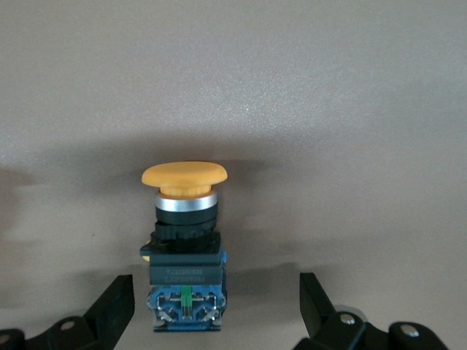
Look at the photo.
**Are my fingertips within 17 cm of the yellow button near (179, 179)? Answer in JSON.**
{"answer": true}

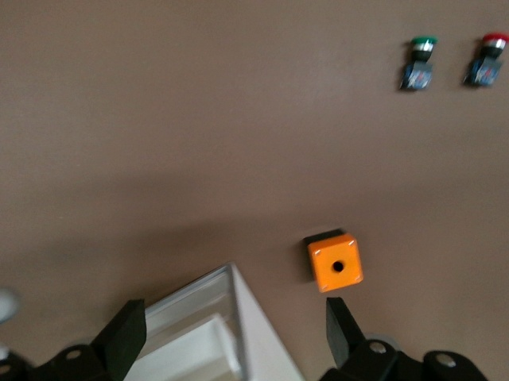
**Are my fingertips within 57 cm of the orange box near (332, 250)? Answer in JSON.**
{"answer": true}

